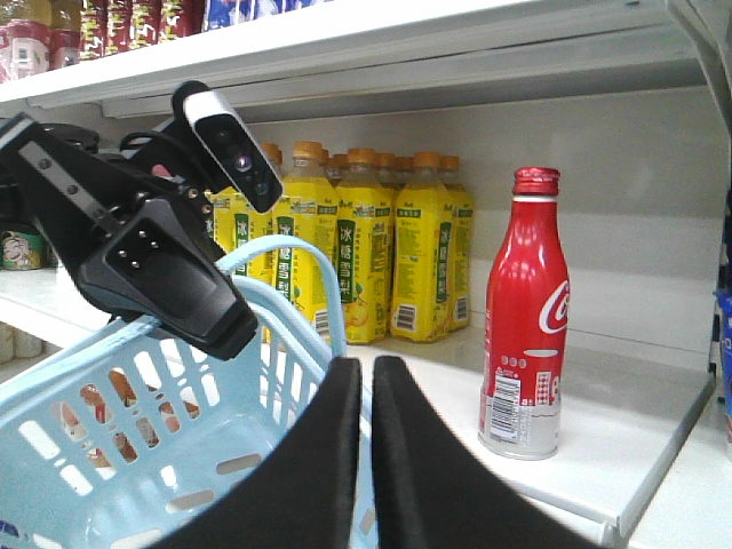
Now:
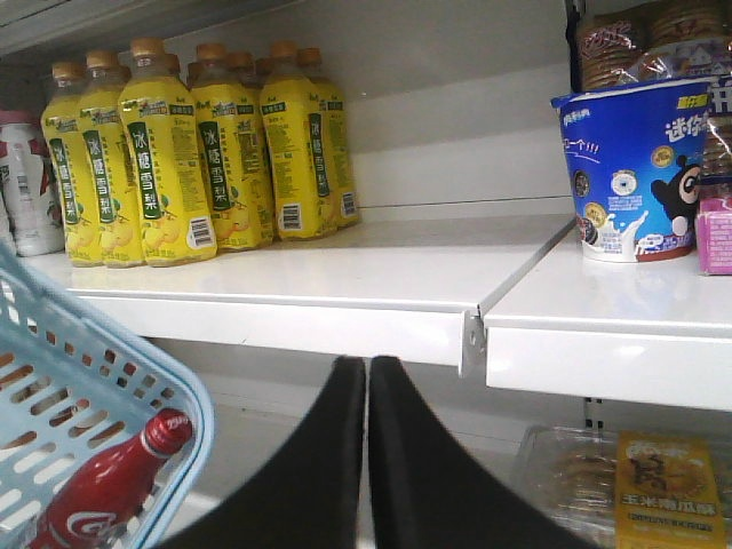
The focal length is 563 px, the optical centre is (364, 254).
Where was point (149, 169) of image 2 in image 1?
[288, 261]
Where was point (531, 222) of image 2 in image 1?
[659, 377]
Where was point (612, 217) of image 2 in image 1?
out of view
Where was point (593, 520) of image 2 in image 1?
out of view
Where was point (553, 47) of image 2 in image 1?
[707, 200]
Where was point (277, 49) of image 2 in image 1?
[421, 158]
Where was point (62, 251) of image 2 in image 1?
hidden
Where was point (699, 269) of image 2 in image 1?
out of view
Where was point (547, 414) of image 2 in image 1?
out of view
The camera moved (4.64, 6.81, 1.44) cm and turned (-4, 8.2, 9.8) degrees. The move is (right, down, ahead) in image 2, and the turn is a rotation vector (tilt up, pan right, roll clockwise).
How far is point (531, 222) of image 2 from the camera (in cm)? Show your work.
Same point in image 1: (659, 377)
Lens distortion: small
Without the rotation = (659, 377) rotated by (4, -8.2, -9.8) degrees = (573, 289)
Shift in y = 289 - 222 = 67 px
Pixels from centre = 289 - 254 = 35 px
Depth = (focal length * move down - pixels from centre * move ahead) / shift = (563 * 6.81 - 35 * 1.44) / 67 = (3834.03 - 50.4) / 67 = 3783.63 / 67 = 56.5 cm
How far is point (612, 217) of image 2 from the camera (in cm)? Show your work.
Same point in image 1: out of view, so can't triangulate
Depth ≈ 35.8 cm
